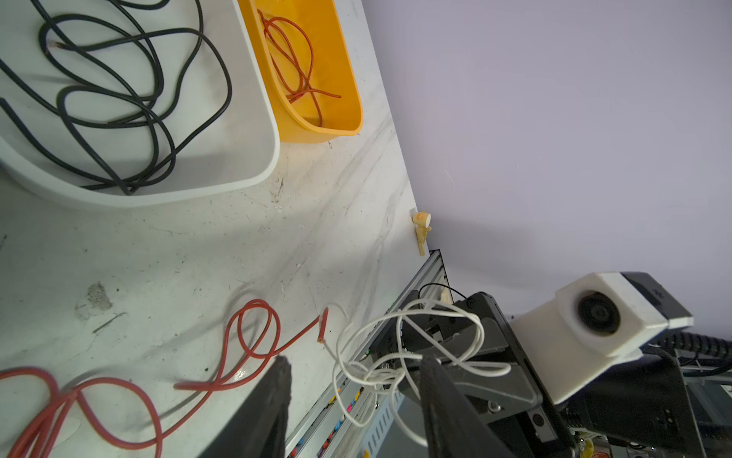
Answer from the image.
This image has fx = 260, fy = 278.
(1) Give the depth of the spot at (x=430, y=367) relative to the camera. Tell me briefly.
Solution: Approximately 0.096 meters.
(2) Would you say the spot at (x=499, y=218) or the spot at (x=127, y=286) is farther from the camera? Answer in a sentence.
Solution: The spot at (x=499, y=218) is further.
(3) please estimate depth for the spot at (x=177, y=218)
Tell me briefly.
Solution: Roughly 0.215 meters from the viewpoint.
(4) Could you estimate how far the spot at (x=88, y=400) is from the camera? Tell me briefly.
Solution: 0.157 meters.
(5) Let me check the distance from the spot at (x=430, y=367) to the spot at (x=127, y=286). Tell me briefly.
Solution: Roughly 0.208 meters.
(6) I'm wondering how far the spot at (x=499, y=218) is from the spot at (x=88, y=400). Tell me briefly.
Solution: Roughly 0.705 meters.
